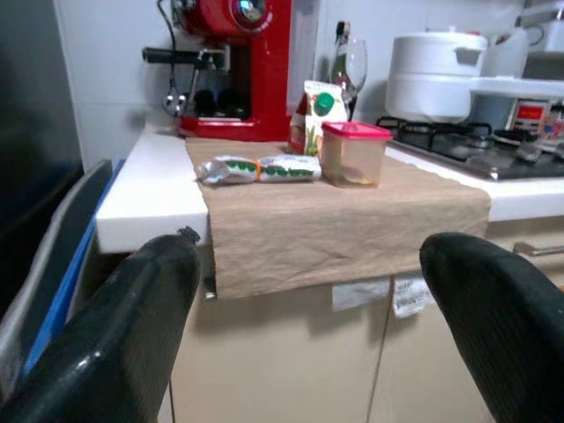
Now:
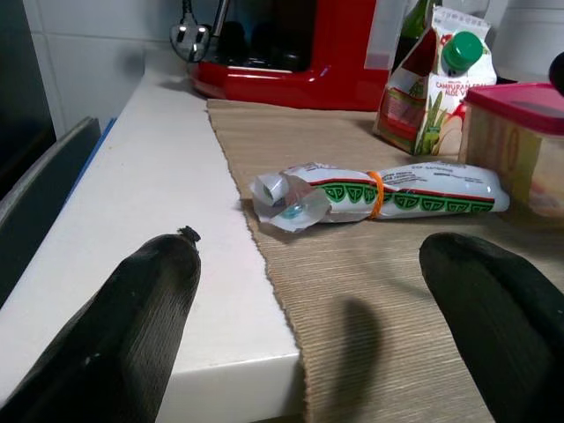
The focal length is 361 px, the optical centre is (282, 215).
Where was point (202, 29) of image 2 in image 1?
[182, 97]
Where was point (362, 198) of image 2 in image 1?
[246, 168]
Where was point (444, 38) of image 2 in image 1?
[314, 96]
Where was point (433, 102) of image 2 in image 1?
[310, 130]
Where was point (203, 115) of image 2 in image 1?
[182, 147]
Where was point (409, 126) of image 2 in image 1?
[300, 145]
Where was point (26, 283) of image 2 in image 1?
[109, 197]
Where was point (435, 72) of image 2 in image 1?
[310, 114]
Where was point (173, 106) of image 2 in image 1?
[164, 143]
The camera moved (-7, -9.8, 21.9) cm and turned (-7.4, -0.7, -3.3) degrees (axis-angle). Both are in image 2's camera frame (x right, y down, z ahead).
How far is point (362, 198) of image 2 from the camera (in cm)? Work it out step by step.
Match in image 1: (246, 168)
Lens distortion: small
Corrected for the turn = (246, 168) rotated by (7.4, 0.7, 3.3) degrees = (254, 118)
Shift in x = 254 - 362 = -108 px
Pixels from centre = 254 - 282 = -28 px
Depth = (focal length · move right - pixels from centre · move ahead) / shift = (361 · (-7) - (-28) · 21.9) / (-108) = (-2527 - (-613.2)) / (-108) = -1913.8 / (-108) = 17.7 cm
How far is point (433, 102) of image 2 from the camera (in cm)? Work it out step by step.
Match in image 1: (310, 130)
Lens distortion: small
Corrected for the turn = (310, 130) rotated by (7.4, 0.7, 3.3) degrees = (322, 81)
Shift in x = 322 - 433 = -111 px
Pixels from centre = 322 - 282 = 40 px
Depth = (focal length · move right - pixels from centre · move ahead) / shift = (361 · (-7) - 40 · 21.9) / (-111) = (-2527 - 876) / (-111) = -3403 / (-111) = 30.7 cm
